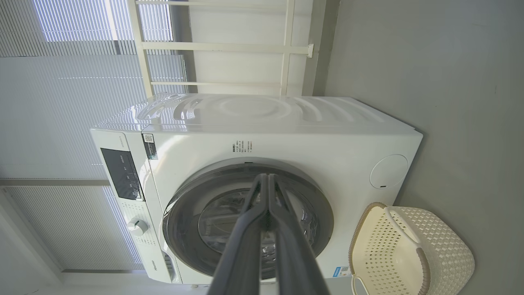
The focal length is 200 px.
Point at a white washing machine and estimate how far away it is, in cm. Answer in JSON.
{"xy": [311, 135], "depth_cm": 43.7}
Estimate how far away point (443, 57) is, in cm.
44.6
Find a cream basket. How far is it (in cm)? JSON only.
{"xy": [444, 246], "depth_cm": 34.4}
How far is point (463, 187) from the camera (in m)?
0.41
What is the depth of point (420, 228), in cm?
37.1
